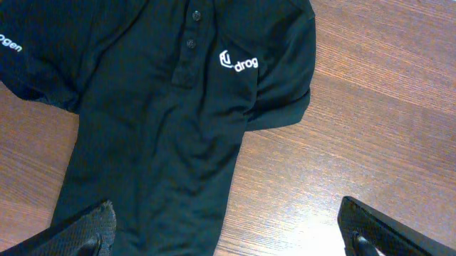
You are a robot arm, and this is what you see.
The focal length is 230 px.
[INFO] the white logo at (x=251, y=63) distance (gripper tips): 0.22m
[INFO] claw alignment to the black polo: left: 0.06m; up: 0.01m
[INFO] the black polo depth along approach from the gripper tips: 0.21m
